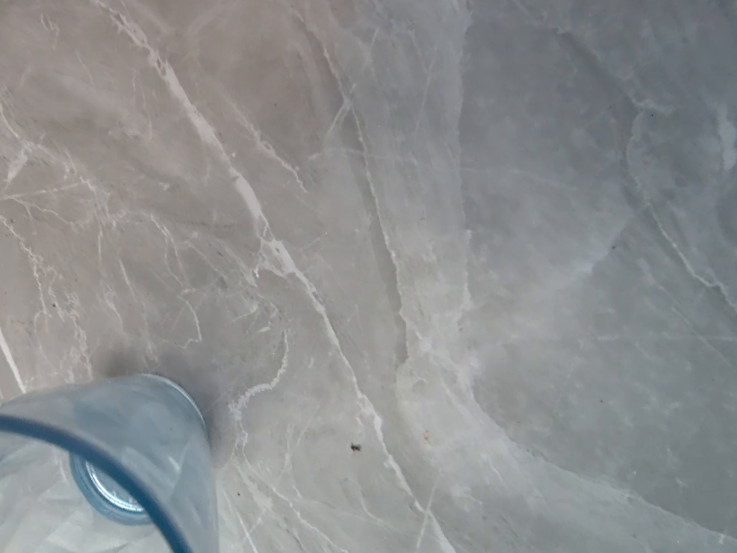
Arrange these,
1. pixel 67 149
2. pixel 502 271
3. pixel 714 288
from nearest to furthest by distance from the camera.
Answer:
pixel 67 149
pixel 502 271
pixel 714 288

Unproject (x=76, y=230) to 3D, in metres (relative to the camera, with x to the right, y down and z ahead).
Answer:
(-0.129, -0.020, 0.201)

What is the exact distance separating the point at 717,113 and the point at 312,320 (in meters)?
0.190

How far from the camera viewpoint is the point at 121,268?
20.5 cm

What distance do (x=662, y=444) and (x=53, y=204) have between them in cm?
28.2

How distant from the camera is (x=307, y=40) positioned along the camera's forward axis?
23.1 cm

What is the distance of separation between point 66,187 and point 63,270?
3.5cm

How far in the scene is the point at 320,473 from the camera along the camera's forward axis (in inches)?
8.67

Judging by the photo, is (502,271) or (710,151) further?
(710,151)

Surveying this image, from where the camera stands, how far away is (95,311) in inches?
7.92

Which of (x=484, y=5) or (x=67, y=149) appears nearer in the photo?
(x=67, y=149)

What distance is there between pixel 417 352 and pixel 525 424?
0.054 m

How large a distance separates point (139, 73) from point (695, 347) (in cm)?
26.5

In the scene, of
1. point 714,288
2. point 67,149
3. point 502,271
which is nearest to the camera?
point 67,149

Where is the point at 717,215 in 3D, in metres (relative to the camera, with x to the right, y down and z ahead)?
(0.140, -0.023, 0.267)

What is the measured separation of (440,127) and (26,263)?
0.633ft

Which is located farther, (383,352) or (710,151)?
(710,151)

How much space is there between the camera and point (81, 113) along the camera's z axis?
20.5 cm

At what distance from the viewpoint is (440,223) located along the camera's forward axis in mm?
240

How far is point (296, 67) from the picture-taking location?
0.752 feet

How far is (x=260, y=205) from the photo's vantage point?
222 mm

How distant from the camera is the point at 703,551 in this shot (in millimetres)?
256

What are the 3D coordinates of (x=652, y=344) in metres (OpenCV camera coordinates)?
(0.114, 0.029, 0.257)
